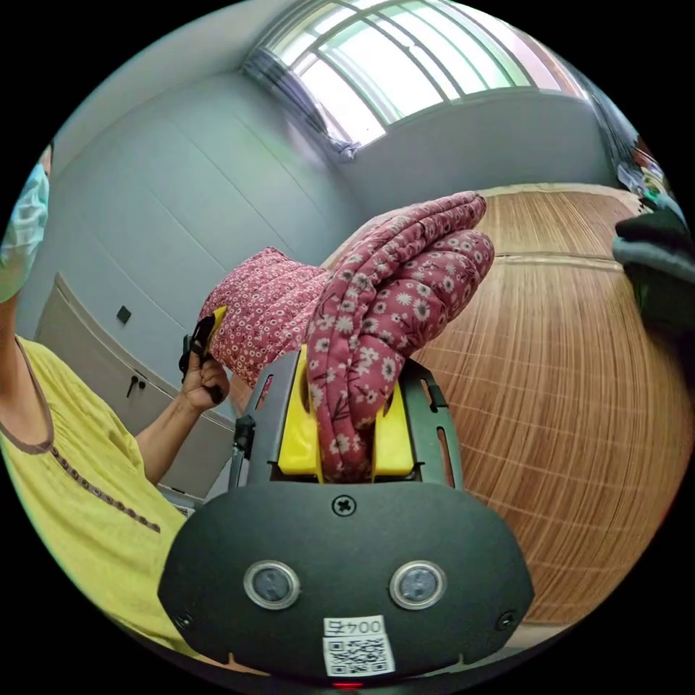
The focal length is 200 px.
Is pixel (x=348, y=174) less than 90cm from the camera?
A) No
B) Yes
A)
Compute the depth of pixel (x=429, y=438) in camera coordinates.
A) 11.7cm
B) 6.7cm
B)
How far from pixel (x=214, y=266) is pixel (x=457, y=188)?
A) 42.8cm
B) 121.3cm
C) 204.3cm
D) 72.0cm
C)
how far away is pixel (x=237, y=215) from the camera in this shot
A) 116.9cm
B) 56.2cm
A)
